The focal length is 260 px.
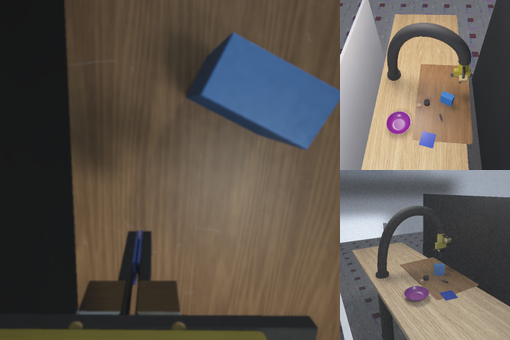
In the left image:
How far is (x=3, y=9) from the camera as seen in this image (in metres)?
0.515

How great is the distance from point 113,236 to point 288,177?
171 millimetres

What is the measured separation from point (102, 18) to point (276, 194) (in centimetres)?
21.2

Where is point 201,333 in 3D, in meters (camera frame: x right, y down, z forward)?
(0.010, 0.051, 0.080)

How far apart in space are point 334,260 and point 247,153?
0.141 meters

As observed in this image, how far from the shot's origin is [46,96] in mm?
732

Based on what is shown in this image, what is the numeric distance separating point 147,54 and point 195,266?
0.664 feet

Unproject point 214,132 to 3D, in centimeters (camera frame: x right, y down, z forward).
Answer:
(3.7, -3.3, 22.6)

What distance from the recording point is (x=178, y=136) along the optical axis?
8.88 inches

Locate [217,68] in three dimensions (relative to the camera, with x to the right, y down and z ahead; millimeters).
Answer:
(25, -55, 142)

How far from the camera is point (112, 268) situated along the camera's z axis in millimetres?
256

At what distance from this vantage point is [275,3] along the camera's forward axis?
0.668 feet

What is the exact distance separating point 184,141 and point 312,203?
0.430ft

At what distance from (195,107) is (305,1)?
0.111 meters

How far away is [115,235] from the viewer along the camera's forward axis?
247 mm

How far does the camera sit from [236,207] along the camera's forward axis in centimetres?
24.5

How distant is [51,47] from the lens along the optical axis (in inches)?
29.90

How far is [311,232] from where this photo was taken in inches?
10.04
